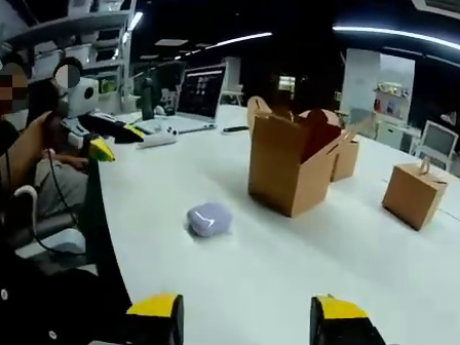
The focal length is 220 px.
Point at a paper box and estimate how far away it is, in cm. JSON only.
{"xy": [294, 151], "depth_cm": 26.7}
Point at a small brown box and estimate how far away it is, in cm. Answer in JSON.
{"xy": [348, 153], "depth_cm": 42.8}
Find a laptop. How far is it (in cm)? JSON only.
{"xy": [202, 84], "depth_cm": 84.2}
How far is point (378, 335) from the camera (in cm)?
6.2
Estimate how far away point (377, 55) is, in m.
3.144
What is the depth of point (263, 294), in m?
0.192
